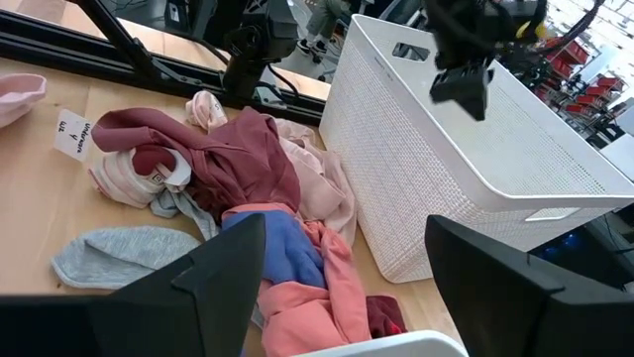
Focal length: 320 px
The gripper's remaining advance to be level with the cloth near 23,87 is 24.1 centimeters.
With respect to the fingers, the small white sewn label near 73,138 is located on the left.
To center the cloth near 23,87 on the tool axis, the gripper moves 30.9 centimeters to the left and 2.8 centimeters up.
The gripper's remaining advance to be level with the small white sewn label near 73,138 is 25.4 centimeters.
The grey garment near 170,203 sits 29.0 centimeters from the gripper's fingertips.
Looking down the gripper's axis, the fingertips are behind the maroon garment near 243,170 by 22.4 centimeters.
The lateral offset of the maroon garment near 243,170 from the gripper fingertips is 8.7 centimeters to the left.
